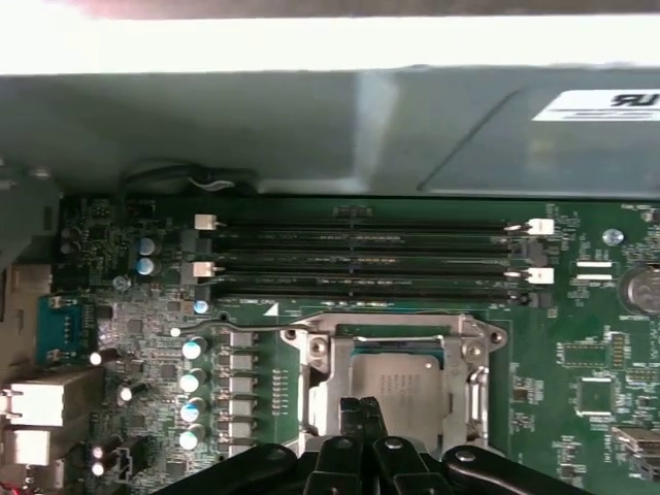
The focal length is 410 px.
**Question:** The surface at column 465, row 177 and the chip @ column 405, row 378: how much farther off is the second one (inches)?
**Answer:** 1.0 in

**Question:** The surface at column 597, row 33 and the surface at column 335, row 231: how much farther off is the second one (inches)?
**Answer:** 5.8 in

**Question:** The surface at column 374, row 84 and the surface at column 537, row 461: how much farther off is the second one (inches)?
**Answer:** 4.1 in

**Question:** The surface at column 358, row 147 and the surface at column 363, row 209: how much farther off is the second one (inches)?
**Answer:** 2.6 in

**Question:** Please estimate how far the surface at column 537, row 461 lies from the chip @ column 405, row 378. Answer in inches.
**Answer:** 2.9 in

